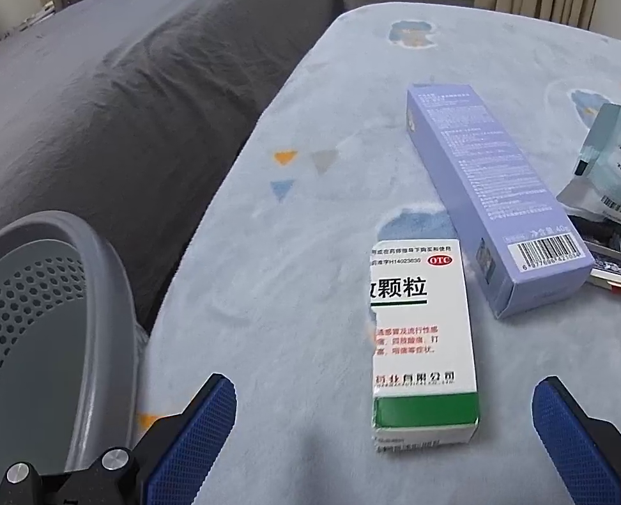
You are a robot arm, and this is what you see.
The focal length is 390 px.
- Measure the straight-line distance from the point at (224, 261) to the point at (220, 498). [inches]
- 4.6 in
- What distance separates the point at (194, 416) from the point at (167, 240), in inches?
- 18.5 in
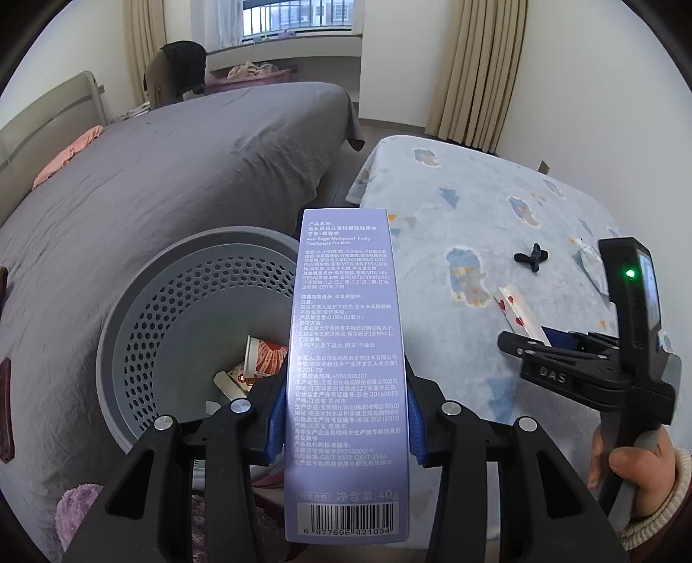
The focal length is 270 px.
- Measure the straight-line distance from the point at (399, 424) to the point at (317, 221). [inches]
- 3.9 in
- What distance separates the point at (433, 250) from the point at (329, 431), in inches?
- 10.0 in
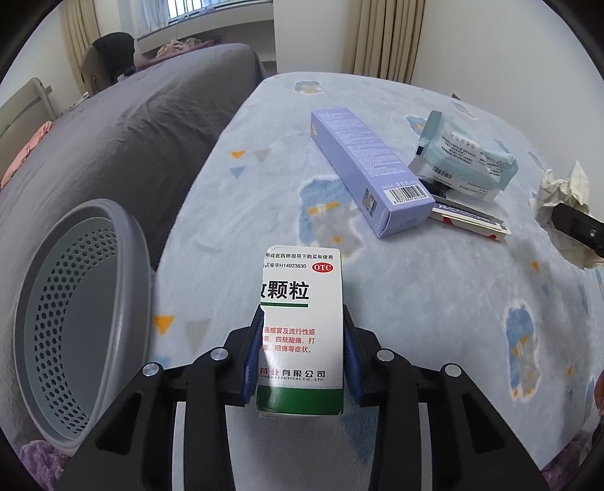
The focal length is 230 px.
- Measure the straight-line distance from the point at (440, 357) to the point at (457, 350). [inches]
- 0.6 in
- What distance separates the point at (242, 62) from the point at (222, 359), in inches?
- 38.6 in
